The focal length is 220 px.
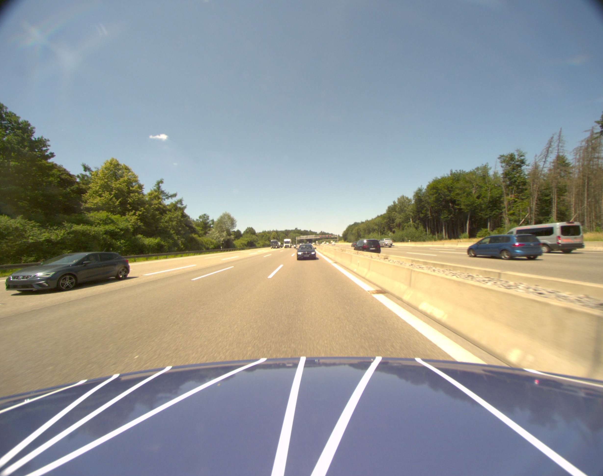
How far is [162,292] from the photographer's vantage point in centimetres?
823

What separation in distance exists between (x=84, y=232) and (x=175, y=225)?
65.8ft

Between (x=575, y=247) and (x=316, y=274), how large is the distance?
12.8 m

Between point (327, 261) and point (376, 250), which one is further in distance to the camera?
point (327, 261)

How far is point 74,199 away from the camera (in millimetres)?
34894

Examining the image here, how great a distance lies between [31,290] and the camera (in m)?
8.26

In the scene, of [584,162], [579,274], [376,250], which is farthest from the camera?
[584,162]

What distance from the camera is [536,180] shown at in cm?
6194

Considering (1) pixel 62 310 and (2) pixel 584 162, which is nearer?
(1) pixel 62 310

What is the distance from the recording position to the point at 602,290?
623 centimetres

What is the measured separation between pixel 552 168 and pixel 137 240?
87.0 metres

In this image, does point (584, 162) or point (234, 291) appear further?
point (584, 162)

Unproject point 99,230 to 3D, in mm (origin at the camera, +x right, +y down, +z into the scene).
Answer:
(-23177, -771, 25887)

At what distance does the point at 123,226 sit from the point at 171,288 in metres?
29.2

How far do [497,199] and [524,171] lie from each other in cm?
919

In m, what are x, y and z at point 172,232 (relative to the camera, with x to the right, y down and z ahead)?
(-25.06, -0.88, 43.51)

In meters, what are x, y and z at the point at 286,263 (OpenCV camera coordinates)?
(-1.24, 2.13, 18.43)

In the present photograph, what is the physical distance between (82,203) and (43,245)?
56.7 ft

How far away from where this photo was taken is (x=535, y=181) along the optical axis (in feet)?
207

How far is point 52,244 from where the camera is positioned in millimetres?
22102

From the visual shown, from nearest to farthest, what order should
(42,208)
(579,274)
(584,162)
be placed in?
(579,274) < (42,208) < (584,162)

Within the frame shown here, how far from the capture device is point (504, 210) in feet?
234

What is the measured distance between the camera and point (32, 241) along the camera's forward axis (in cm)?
2000
